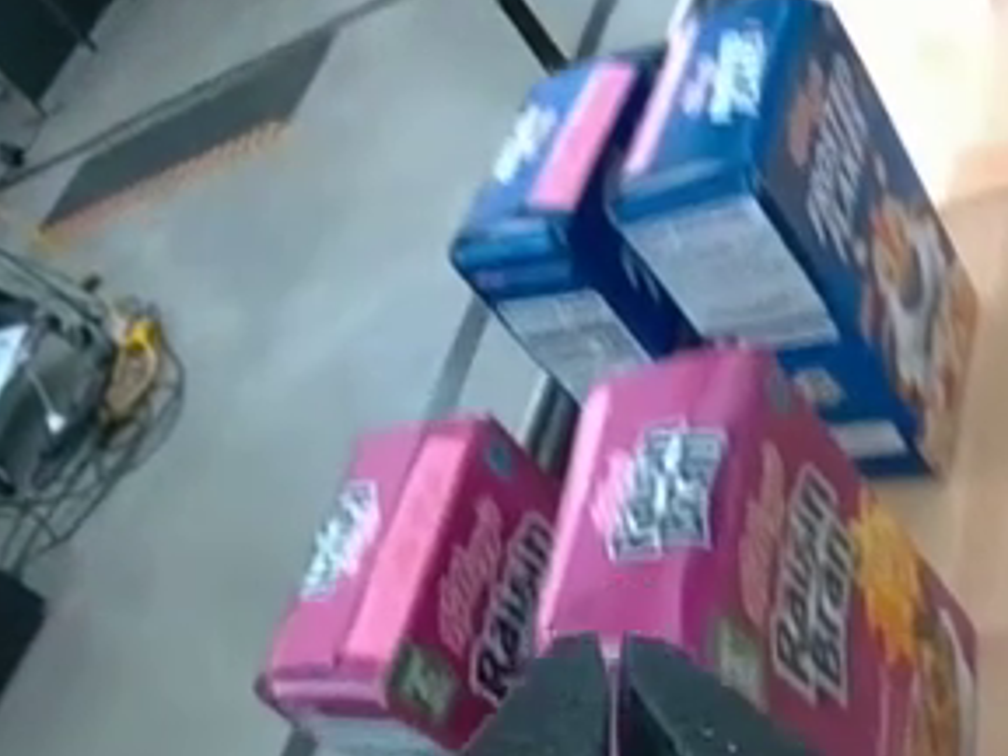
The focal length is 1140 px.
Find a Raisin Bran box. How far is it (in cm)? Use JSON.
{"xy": [400, 649], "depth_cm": 23.1}
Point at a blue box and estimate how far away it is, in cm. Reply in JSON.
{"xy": [547, 264], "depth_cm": 29.4}
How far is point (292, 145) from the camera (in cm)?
336.2
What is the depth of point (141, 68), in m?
4.85
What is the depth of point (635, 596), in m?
0.19
